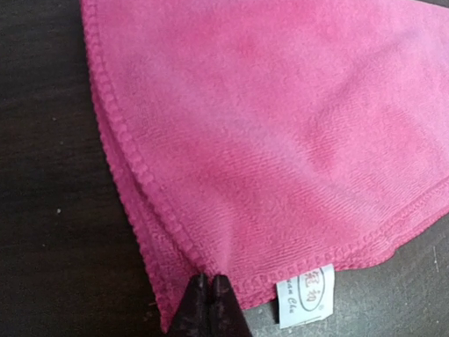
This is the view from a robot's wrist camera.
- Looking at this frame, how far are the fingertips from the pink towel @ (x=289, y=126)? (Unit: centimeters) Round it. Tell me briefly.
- Distance is 7 centimeters.
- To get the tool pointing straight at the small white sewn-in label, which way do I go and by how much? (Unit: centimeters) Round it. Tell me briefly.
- Go 4 centimeters right and 1 centimeter down.
